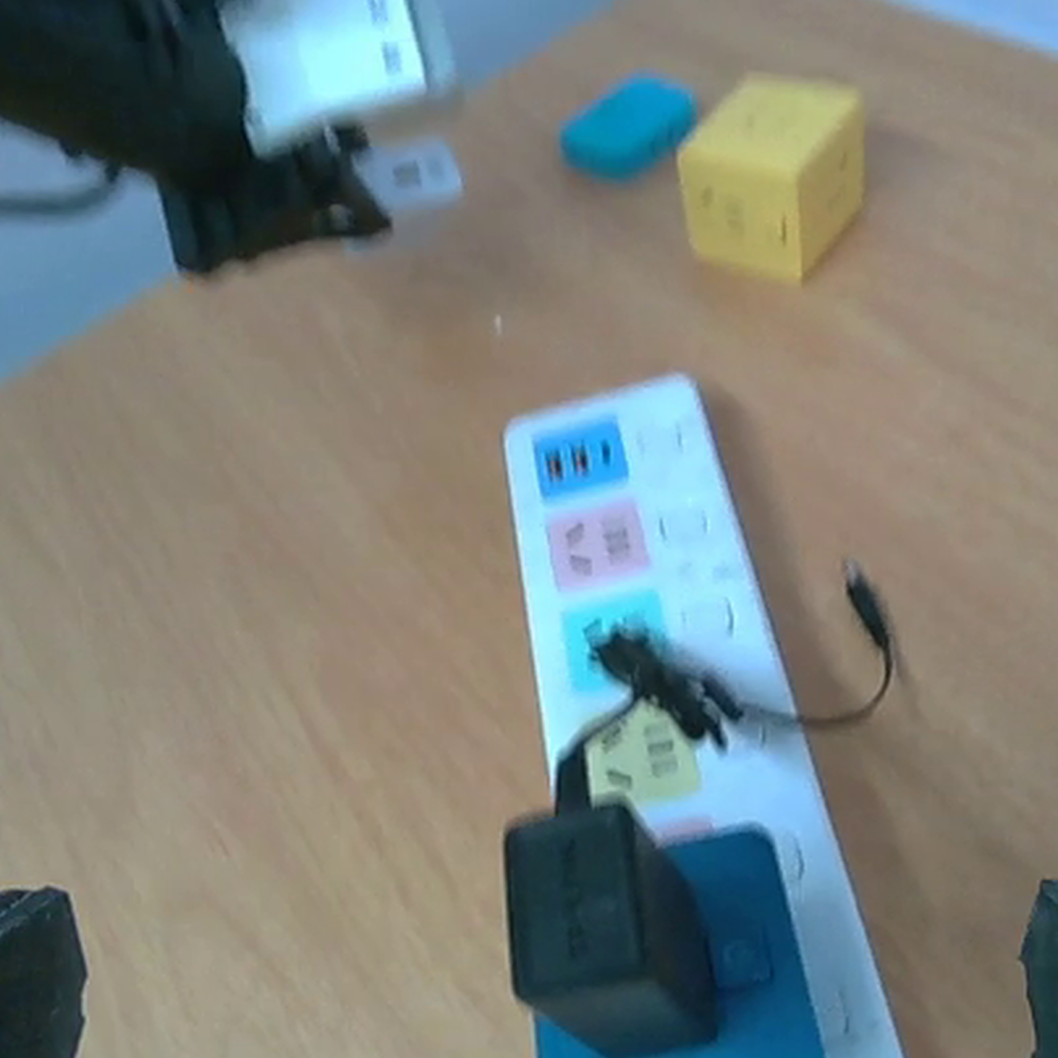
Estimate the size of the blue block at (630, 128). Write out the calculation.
Real size ≈ 7.0 cm
Endpoints: (578, 166), (684, 90)
Size in pixels = √((684 - 578)² + (166 - 90)²) = 130 px
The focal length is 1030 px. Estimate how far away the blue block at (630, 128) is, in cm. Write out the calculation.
Depth = focal length · real size / size in pixels = 1030 · 7.0 / 130 = 55.5 cm
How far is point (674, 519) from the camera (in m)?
0.364
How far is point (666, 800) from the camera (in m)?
0.305
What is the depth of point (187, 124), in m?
0.345
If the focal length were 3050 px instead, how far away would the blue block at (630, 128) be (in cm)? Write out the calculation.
Depth = focal length · real size / size in pixels = 3050 · 7.0 / 130 = 164.2 cm
